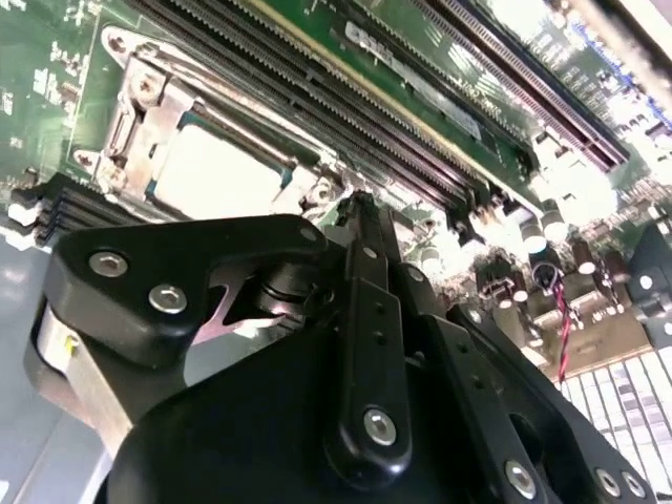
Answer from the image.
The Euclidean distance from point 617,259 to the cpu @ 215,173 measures 166 mm.
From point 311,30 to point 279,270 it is 58 mm.
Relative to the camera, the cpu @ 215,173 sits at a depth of 155 mm.
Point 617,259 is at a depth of 170 mm.
